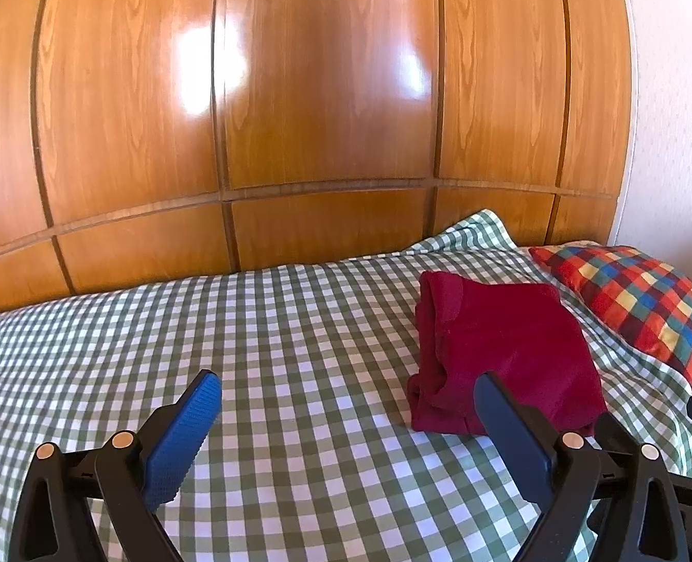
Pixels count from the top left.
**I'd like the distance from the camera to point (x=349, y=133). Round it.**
It's roughly 50 cm from the lens.

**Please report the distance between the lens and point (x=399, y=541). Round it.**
Roughly 17 cm.

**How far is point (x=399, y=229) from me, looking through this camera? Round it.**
The depth is 62 cm.

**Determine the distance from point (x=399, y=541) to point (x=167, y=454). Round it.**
About 20 cm, straight-line.

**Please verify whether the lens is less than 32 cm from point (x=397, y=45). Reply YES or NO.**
NO

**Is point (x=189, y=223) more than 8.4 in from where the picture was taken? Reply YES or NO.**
YES

